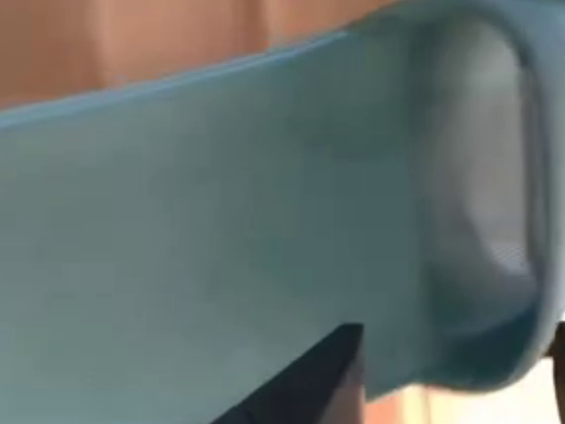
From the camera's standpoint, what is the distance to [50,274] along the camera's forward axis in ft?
0.48

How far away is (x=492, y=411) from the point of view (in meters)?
0.23

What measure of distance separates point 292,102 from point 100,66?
42 millimetres

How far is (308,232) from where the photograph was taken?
0.16 meters

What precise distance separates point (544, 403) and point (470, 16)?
0.572 feet

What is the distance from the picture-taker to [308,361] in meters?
0.09

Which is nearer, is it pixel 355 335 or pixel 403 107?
pixel 355 335

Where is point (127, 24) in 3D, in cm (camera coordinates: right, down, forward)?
(-3.3, -4.2, 15.5)

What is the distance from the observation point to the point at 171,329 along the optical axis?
158 mm

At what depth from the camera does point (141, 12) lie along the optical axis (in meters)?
0.16

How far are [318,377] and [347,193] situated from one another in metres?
0.08

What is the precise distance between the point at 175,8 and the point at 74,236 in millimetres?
58

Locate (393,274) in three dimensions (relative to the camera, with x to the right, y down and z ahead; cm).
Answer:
(2.9, 1.6, 16.4)

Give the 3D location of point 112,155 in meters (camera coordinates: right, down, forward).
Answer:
(-0.036, -0.012, 0.151)

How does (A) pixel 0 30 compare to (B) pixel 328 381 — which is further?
(A) pixel 0 30

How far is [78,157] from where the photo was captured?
0.15 meters

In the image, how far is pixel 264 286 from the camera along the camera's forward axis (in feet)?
0.52

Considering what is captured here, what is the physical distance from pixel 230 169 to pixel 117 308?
4.0 centimetres

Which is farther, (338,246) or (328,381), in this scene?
(338,246)

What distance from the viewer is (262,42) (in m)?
0.17

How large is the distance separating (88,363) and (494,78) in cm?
11.4
